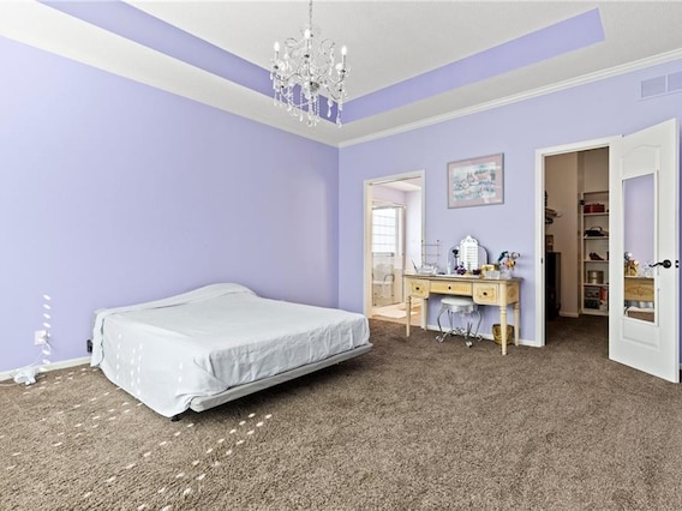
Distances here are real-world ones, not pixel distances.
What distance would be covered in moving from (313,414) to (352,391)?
437mm

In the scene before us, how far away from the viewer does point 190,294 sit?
12.6 ft

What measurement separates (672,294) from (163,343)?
12.1 feet

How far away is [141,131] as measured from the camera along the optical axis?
145 inches

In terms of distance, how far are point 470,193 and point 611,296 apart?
5.91 feet

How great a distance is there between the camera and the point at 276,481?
1.65 metres

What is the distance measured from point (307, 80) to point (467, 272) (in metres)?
2.70

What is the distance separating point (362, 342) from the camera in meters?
3.08

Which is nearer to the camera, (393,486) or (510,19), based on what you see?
(393,486)

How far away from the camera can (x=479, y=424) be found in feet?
6.99

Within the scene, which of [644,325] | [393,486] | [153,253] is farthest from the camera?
[153,253]

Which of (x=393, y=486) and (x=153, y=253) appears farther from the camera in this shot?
(x=153, y=253)

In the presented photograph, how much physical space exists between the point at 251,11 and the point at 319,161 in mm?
2530

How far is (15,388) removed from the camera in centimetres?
279

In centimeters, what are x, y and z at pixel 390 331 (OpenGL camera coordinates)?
(63, -96, -465)

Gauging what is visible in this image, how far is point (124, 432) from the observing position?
7.00 ft

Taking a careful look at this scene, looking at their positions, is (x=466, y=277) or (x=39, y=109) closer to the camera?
(x=39, y=109)

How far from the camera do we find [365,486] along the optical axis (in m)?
1.59

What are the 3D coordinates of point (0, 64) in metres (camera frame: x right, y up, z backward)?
(-2.59, 1.46, -2.94)

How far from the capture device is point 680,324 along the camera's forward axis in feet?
9.95

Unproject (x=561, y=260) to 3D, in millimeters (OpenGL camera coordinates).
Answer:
(3580, -88, -5868)

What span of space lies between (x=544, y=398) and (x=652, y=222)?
5.77ft

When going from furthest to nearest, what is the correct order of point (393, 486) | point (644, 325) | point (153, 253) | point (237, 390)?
point (153, 253) → point (644, 325) → point (237, 390) → point (393, 486)
